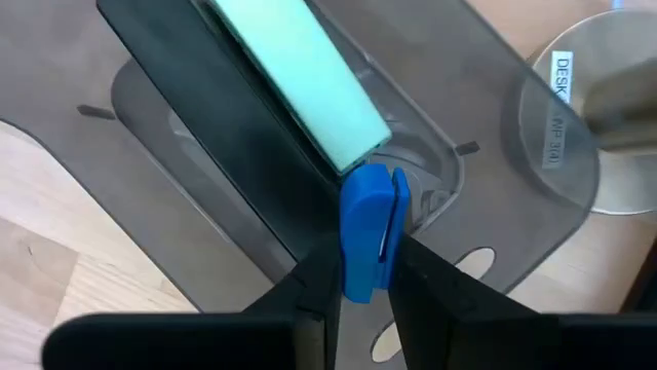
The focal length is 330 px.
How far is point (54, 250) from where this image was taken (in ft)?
0.631

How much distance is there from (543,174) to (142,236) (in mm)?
216

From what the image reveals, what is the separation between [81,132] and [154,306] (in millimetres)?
109

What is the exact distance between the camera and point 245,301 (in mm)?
186

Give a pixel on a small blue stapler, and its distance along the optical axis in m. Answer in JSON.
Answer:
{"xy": [366, 226], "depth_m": 0.085}

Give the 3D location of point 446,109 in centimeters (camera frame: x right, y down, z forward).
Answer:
(6.1, -4.1, 17.6)

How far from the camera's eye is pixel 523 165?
16.8cm

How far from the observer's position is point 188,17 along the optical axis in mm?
111

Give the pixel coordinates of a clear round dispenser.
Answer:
(423,189)

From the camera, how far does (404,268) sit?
8.2 cm

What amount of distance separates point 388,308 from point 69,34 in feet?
0.781

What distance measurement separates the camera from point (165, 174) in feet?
0.614

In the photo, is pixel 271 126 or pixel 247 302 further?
pixel 247 302

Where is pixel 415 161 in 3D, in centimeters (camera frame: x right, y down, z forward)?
(4.5, -1.3, 17.7)

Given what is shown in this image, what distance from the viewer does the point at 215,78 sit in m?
0.113

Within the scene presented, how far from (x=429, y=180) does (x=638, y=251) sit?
0.114 meters

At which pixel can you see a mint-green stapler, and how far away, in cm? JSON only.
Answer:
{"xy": [298, 71], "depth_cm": 11.6}

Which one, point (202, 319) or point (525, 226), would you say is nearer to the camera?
point (202, 319)

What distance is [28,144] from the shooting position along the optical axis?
0.630ft

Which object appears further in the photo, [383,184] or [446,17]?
[446,17]
